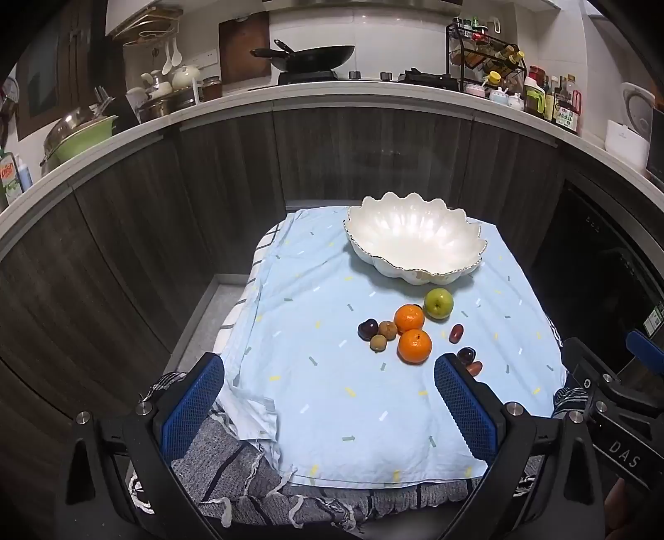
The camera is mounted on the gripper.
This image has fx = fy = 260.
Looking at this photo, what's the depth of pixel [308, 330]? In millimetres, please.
377 millimetres
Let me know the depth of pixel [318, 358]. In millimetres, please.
340 millimetres
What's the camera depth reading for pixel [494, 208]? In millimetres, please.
729 millimetres
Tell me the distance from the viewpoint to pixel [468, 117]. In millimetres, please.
545 millimetres
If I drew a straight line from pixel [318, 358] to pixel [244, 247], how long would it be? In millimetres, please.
762 millimetres
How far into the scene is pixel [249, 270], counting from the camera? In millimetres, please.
1070 millimetres
